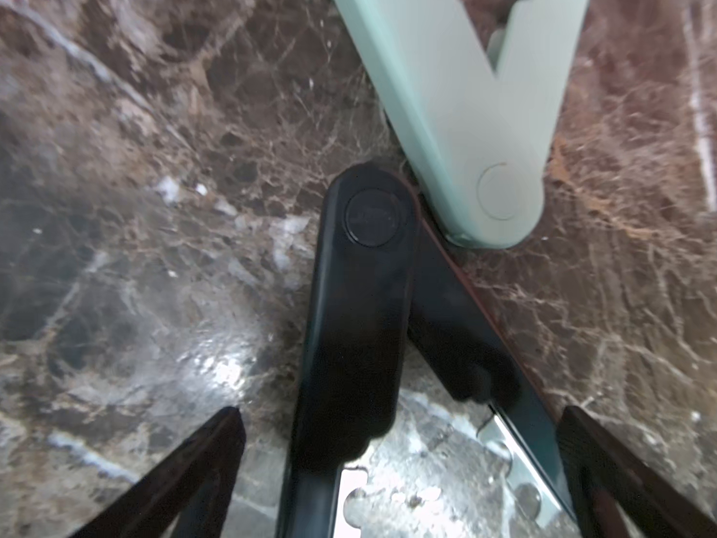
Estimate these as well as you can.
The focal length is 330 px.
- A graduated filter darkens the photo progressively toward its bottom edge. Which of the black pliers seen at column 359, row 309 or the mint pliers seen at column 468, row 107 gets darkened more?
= the black pliers
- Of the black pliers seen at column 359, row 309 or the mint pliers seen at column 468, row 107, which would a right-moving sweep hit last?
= the mint pliers
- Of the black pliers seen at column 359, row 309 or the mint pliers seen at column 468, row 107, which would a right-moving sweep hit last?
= the mint pliers
